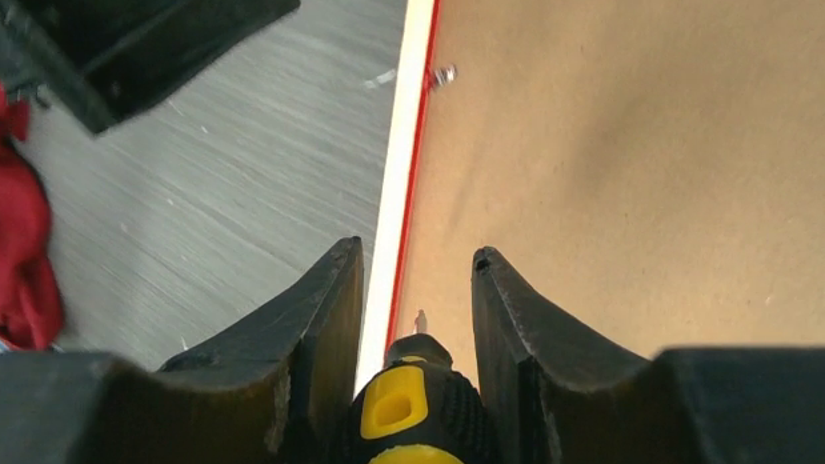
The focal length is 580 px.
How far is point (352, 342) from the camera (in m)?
0.126
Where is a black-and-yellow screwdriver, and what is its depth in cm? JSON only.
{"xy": [413, 452], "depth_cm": 8.0}
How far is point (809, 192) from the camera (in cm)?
24.0
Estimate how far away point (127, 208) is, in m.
0.483
